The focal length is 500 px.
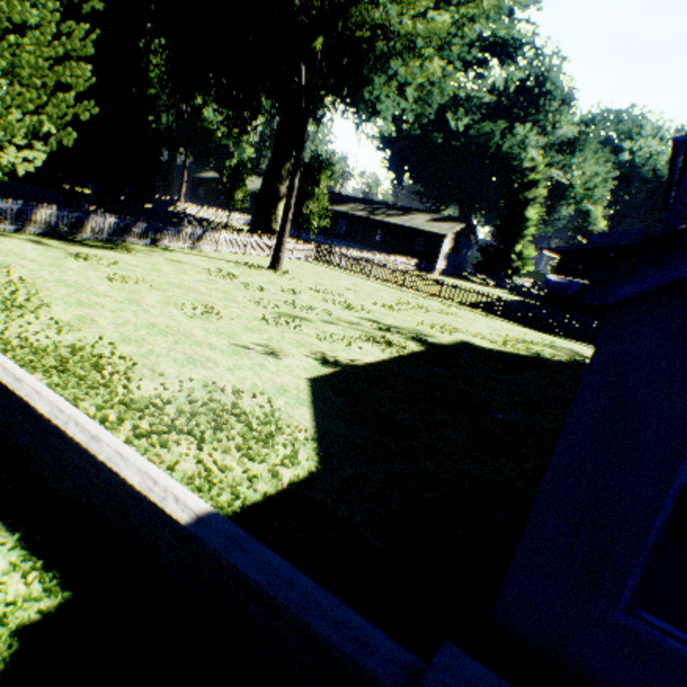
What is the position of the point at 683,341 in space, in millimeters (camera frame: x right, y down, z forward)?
(2522, -34, 4138)

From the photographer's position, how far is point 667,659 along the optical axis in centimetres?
440

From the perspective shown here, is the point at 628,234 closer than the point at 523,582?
No

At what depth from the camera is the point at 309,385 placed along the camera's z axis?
1047cm

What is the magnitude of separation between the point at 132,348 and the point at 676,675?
8.96m

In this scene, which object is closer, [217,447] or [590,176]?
[217,447]

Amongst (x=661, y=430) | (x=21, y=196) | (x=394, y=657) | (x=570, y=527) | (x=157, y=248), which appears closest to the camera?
(x=394, y=657)

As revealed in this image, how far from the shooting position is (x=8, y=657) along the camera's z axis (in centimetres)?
324

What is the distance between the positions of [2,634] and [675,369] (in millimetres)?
5347

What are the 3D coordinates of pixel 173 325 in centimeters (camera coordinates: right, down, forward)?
(-425, -46, 1196)

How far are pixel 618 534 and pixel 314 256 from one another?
33492 mm

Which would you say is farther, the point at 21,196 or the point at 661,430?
the point at 21,196

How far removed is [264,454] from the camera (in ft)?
23.4

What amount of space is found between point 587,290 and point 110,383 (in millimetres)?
6797

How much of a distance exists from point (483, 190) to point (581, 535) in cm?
6713

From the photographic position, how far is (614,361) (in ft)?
14.3

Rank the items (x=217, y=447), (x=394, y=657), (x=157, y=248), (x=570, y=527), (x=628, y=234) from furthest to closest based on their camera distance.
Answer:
(x=628, y=234), (x=157, y=248), (x=217, y=447), (x=570, y=527), (x=394, y=657)

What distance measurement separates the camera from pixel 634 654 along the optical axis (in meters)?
4.50

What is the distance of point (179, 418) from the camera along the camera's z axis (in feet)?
24.0

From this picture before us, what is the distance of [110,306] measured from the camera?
12076 mm

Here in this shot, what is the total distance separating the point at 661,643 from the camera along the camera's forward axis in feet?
14.4

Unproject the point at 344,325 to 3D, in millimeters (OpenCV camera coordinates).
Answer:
(-78, -657, 17331)

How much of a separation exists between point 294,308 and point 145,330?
741cm
